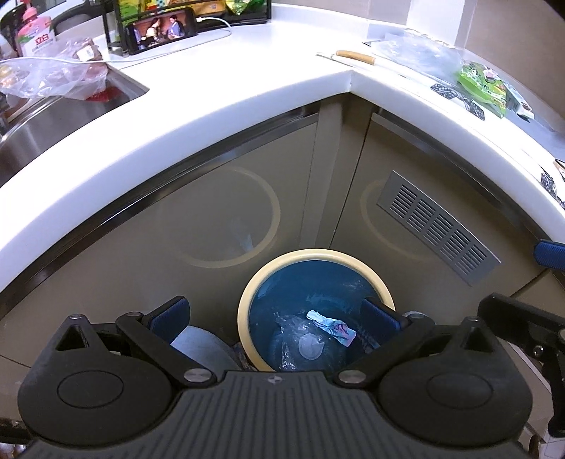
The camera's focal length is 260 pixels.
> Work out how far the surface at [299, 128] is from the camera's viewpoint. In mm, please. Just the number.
335
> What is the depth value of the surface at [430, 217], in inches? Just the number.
14.4
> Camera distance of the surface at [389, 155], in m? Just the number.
0.369
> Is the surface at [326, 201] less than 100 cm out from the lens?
yes
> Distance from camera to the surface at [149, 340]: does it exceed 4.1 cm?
yes
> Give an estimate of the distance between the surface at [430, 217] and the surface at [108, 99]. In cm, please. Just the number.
65.4
